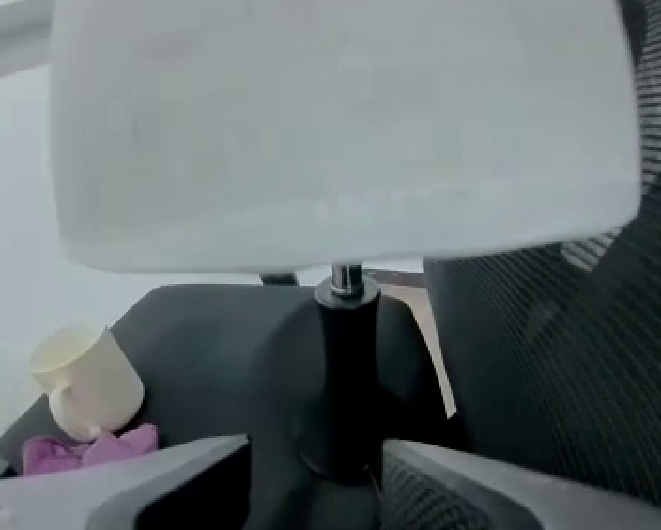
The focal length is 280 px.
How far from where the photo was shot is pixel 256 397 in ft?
0.80

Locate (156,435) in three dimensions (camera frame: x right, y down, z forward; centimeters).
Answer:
(-16.4, 15.6, 20.9)

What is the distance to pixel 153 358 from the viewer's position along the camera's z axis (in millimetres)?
305

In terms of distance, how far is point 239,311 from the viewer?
350 millimetres

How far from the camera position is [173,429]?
0.730 feet

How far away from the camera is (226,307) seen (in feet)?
1.18

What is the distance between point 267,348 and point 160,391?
13.3 centimetres

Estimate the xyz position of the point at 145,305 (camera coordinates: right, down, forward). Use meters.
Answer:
(-0.304, 0.060, 0.408)

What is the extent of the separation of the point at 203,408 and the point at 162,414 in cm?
5.1

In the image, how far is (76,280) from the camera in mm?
705

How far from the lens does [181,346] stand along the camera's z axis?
31.5cm

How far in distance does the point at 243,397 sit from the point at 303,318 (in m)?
0.11

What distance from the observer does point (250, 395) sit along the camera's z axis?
244 mm

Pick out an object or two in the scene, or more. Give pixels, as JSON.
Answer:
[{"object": "purple cloth", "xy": [91, 452]}, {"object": "cream cup", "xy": [92, 380]}]
